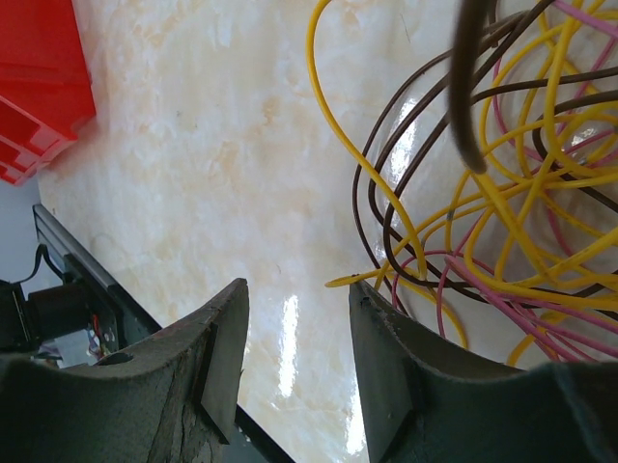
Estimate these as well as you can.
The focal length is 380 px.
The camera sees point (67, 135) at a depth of thirty-four centimetres.
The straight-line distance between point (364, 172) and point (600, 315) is nine centimetres.
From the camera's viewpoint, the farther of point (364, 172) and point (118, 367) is point (364, 172).
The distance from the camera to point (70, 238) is fifty-three centimetres.
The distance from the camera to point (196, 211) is twenty-six centimetres.
